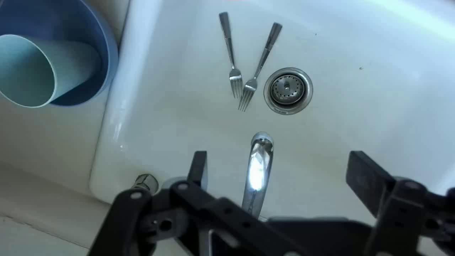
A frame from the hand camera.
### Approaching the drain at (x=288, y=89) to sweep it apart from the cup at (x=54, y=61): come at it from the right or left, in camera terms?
left

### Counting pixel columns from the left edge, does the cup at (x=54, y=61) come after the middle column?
no

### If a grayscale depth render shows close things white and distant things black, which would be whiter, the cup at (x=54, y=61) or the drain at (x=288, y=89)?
the cup

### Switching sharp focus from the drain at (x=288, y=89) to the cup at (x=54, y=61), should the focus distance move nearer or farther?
nearer

